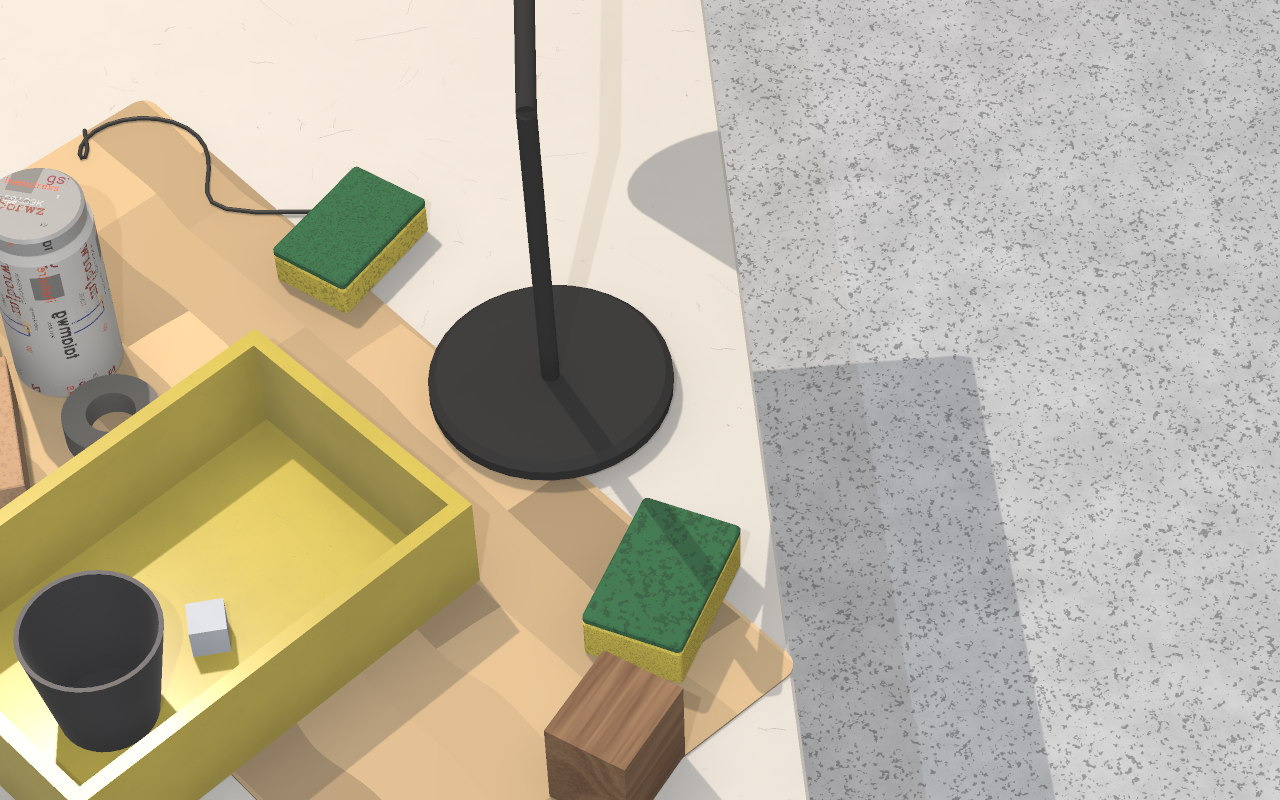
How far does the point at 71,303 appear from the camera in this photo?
2063mm

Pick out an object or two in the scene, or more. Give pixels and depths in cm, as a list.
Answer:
- jar [54, 284]: 204.5 cm
- block [208, 627]: 197.9 cm

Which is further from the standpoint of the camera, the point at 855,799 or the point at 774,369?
the point at 774,369

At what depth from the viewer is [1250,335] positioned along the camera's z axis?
9.957 ft

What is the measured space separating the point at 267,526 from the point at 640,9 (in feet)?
1.701

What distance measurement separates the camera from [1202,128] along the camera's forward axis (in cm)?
320.6

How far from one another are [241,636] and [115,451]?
0.137 meters

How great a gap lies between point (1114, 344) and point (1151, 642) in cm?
33.6

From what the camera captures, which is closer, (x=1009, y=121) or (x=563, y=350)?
(x=563, y=350)

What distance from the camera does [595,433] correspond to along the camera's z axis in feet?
6.819

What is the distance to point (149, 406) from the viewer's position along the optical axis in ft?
6.653

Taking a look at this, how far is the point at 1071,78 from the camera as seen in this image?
10.677ft

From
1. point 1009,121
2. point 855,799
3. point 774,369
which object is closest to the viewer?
point 855,799

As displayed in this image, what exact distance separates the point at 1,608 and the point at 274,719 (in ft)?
0.654

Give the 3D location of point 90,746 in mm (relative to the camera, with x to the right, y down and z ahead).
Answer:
(-324, 204, 1947)

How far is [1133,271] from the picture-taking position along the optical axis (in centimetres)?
308.9

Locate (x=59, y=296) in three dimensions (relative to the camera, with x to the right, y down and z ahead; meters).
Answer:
(-0.361, -0.064, 2.054)

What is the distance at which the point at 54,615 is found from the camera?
6.373 feet
